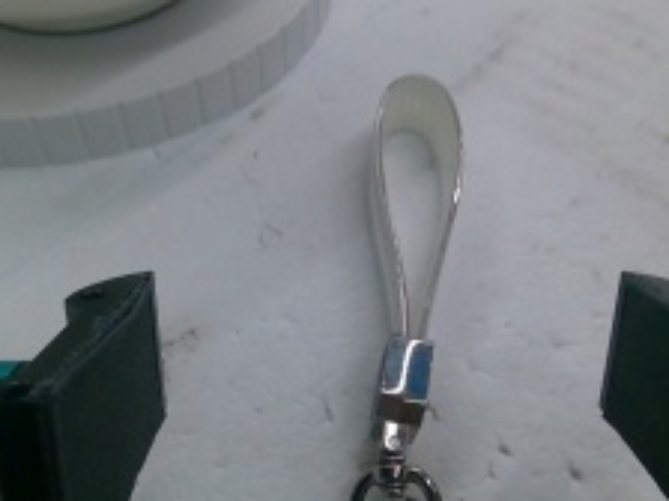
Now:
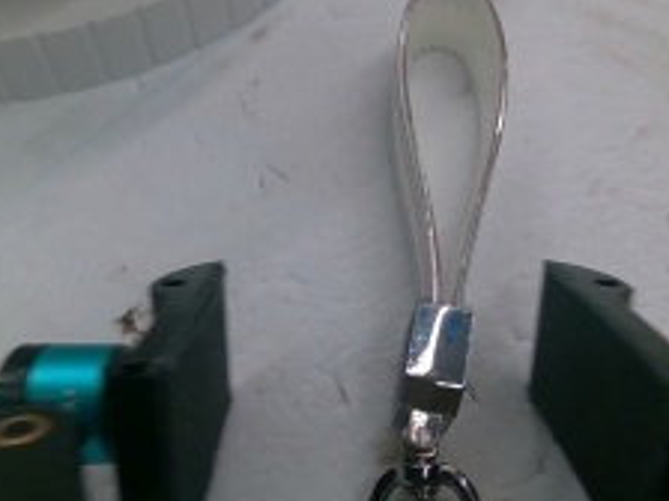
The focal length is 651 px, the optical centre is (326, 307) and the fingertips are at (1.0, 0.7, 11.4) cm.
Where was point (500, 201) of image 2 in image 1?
[458, 256]
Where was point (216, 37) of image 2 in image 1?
[221, 115]
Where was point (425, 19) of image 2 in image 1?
[397, 107]
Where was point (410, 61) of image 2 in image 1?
[385, 139]
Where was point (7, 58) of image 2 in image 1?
[46, 130]
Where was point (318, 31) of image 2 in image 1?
[307, 112]
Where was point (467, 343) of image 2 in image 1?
[429, 368]
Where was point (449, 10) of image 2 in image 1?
[416, 100]
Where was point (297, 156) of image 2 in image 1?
[290, 216]
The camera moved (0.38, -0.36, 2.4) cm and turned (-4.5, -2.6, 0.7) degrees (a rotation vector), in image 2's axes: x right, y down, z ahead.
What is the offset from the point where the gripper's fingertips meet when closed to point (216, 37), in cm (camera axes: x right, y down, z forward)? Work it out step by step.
In image 1: (221, 115)
Lens distortion: small
Without the rotation = (221, 115) rotated by (4.5, 2.6, -0.7) degrees = (246, 61)
Parallax in x = 246 - 216 = 30 px
Pixels from centre = 246 - 326 = -80 px
Depth = (focal length · move right - pixels from centre · move ahead) / parallax = (651 · 0.38 - (-80) · 2.4) / 30 = (247.38 - (-192)) / 30 = 439.38 / 30 = 14.6 cm
Right of the camera = (x - centre x) · depth / focal length = (216 - 326) · 14.6 / 651 = -2.5 cm
Down from the camera = (y - centre y) · depth / focal length = (37 - 307) · 14.6 / 651 = -6.1 cm
Offset = (right, down, depth) - fingertips = (-2.5, -6.1, 14.6) - (1.0, 0.7, 11.4) = (-3.5, -6.8, 3.2) cm
If I closed now, would that point be between the fingertips? no
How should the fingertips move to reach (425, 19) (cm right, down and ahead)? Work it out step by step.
In image 1: (397, 107)
Lens distortion: small
Without the rotation = (397, 107) rotated by (4.5, 2.6, -0.7) degrees = (427, 47)
Parallax in y = 47 - 19 = 28 px
Pixels from centre = 47 - 307 = -260 px
Depth = (focal length · move down - pixels from centre · move ahead) / parallax = (651 · (-0.36) - (-260) · 2.4) / 28 = (-234.36 - (-624)) / 28 = 389.64 / 28 = 13.9 cm
Right of the camera = (x - centre x) · depth / focal length = (425 - 326) · 13.9 / 651 = 2.1 cm
Down from the camera = (y - centre y) · depth / focal length = (19 - 307) · 13.9 / 651 = -6.1 cm
Offset = (right, down, depth) - fingertips = (2.1, -6.1, 13.9) - (1.0, 0.7, 11.4) = (1.1, -6.8, 2.5) cm
If I closed now, would that point be between the fingertips? no
